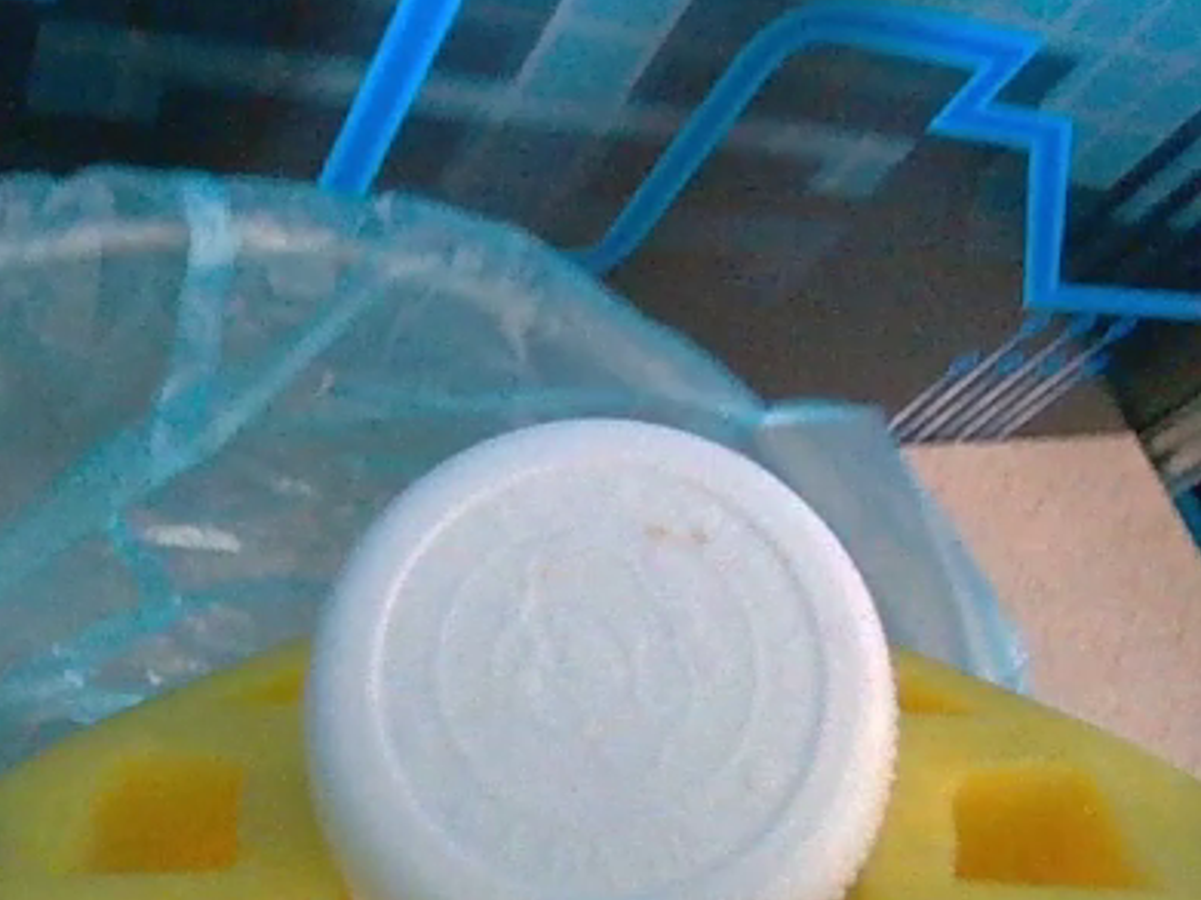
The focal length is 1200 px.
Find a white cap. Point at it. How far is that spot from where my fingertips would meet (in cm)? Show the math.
Where the fingertips would meet: pixel (596, 713), depth: about 9.3 cm
White cap: pixel (603, 683), depth: about 6.4 cm
Ahead = object depth - fingertip depth = 6.4 - 9.3 = -2.9 cm
Right of the fingertips: about 0.0 cm
Down from the fingertips: about -1.2 cm
Straight-line distance = sqrt(ahead^2 + right^2 + down^2) = sqrt((-2.9)^2 + 0.0^2 + (-1.2)^2) = 3.1 cm
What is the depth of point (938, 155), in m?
0.47
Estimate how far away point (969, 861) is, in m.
0.06
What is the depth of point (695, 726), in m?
0.06
